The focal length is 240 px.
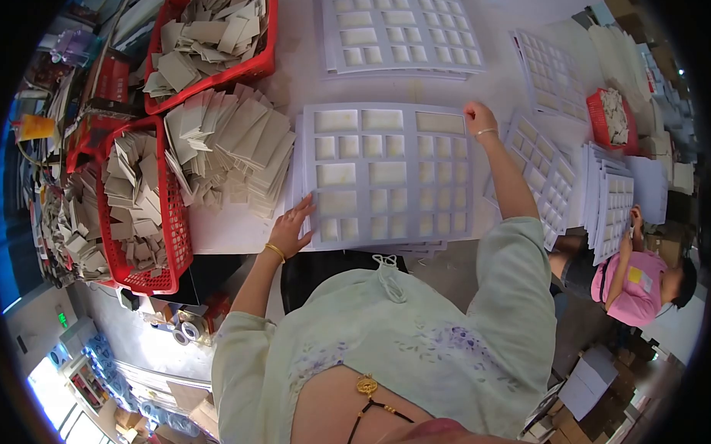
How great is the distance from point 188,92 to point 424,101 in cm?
61.0

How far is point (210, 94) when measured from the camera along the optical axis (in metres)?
0.41

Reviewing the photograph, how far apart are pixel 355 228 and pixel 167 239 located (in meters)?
0.47

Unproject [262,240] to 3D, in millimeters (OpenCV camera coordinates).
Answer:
(-263, 52, 630)

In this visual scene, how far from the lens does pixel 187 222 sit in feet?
1.91

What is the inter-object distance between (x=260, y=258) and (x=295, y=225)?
0.11 metres

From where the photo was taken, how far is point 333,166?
0.54 meters

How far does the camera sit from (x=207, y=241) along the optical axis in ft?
2.01

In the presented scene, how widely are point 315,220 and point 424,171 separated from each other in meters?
0.29

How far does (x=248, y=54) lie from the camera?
0.42 metres

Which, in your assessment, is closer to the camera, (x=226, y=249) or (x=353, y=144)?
(x=353, y=144)

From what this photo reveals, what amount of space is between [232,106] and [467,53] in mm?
631

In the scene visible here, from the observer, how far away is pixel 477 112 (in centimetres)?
44.9

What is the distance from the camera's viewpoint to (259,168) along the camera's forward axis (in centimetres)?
51.8

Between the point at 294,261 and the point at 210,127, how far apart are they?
1.746 ft

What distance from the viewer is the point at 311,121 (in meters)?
0.52

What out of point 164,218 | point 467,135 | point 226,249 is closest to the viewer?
point 164,218

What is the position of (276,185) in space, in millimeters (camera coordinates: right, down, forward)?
(-196, -92, 562)

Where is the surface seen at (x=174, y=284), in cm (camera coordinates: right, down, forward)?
(-46.4, 16.0, 45.7)

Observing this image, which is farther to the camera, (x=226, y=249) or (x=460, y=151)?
(x=226, y=249)

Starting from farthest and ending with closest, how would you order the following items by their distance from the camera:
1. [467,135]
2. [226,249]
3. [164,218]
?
[226,249] > [467,135] > [164,218]

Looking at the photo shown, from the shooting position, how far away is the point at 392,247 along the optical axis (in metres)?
0.63
